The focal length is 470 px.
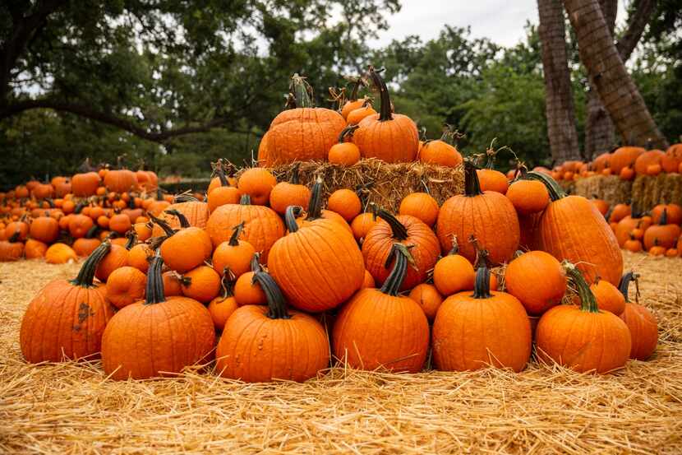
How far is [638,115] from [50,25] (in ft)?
37.8

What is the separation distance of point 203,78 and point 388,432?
1324 centimetres

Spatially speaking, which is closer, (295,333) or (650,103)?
(295,333)

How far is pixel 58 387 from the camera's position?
2.01 metres

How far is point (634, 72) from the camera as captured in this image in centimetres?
2091

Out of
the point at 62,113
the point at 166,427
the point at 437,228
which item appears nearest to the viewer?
the point at 166,427

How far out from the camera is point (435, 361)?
2.30 metres

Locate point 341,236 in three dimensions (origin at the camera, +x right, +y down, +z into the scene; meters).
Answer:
(0.00, 0.04, 2.24)

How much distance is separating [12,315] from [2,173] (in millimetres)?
9138

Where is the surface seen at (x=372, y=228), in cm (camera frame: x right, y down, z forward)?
(18, 0, 265)

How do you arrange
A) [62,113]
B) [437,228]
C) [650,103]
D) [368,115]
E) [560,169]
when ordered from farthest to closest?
[650,103], [62,113], [560,169], [368,115], [437,228]

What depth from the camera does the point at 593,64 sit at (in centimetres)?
591

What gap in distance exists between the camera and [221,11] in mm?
10375

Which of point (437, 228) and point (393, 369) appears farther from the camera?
point (437, 228)

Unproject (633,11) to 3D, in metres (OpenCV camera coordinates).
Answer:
(8.88, -6.57, 14.16)

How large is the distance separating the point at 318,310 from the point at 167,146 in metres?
24.7

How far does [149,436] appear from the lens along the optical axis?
60.6 inches

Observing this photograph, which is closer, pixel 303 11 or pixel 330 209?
pixel 330 209

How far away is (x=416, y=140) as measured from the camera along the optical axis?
11.1ft

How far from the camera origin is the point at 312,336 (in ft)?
6.89

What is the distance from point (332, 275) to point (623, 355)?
138 cm

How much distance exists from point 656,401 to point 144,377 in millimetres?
2148

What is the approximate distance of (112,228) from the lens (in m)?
6.71
